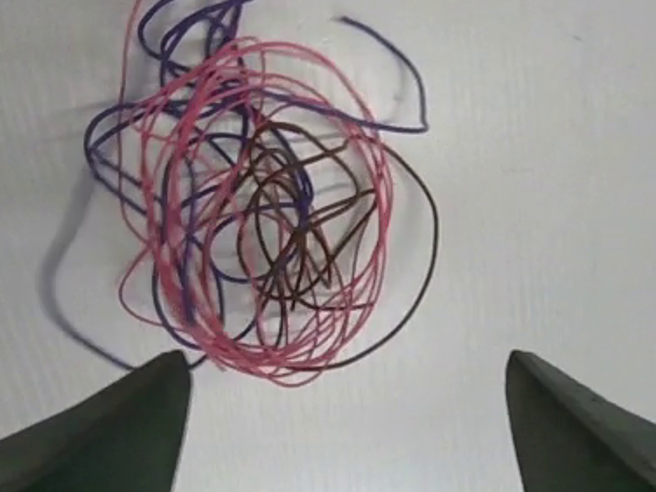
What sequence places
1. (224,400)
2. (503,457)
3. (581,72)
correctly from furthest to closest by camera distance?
(503,457) → (581,72) → (224,400)

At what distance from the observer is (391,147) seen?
27.1cm

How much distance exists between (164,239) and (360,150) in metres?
0.08

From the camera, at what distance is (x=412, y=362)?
29.3 cm

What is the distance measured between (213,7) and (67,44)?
5.0 centimetres

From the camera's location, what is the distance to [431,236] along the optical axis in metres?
0.28

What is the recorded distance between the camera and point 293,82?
0.25m

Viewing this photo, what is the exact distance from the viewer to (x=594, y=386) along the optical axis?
329mm

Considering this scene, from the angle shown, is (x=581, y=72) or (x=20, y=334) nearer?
(x=20, y=334)

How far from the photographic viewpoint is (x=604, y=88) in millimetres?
298

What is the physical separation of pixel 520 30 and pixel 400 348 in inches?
5.52

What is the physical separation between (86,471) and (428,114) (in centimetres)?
21.2

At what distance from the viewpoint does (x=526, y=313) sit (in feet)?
1.01

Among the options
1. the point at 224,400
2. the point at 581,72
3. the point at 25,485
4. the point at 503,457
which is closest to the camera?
the point at 25,485

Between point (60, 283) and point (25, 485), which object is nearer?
point (25, 485)

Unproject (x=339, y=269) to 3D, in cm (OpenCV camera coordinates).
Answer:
(0.3, 1.0, 27.4)

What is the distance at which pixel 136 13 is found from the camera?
0.23 meters

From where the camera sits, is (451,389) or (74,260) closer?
(74,260)

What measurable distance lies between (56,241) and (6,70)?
5.8 cm

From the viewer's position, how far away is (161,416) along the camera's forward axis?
12.8 centimetres

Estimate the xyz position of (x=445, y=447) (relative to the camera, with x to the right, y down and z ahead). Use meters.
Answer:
(0.053, 0.093, 0.308)

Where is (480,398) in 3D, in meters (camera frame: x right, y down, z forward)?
(0.069, 0.071, 0.309)

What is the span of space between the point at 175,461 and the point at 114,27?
0.16 metres
